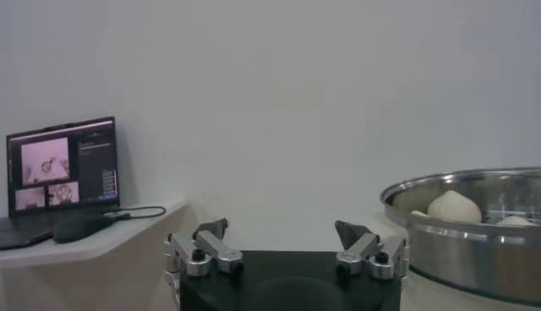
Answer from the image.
The range from the camera to the point at column 378, row 214 is 69.9 cm.
Measured in 3D, the distance from the point at column 456, row 143 to the point at column 378, row 214 is 24.9 cm.
The distance from the camera to the point at column 505, row 270 is 25.7 cm.
Seen from the camera, the point at column 26, row 48 lies at a depth of 87.8 cm.
Behind the point at column 456, row 143, at a greater camera distance, sits the point at column 70, row 61, by 19.4 cm.
The point at column 62, row 210 lies at roughly 78.7 cm from the camera.
From where the picture was taken, the point at column 494, row 94 is about 62.2 cm away.
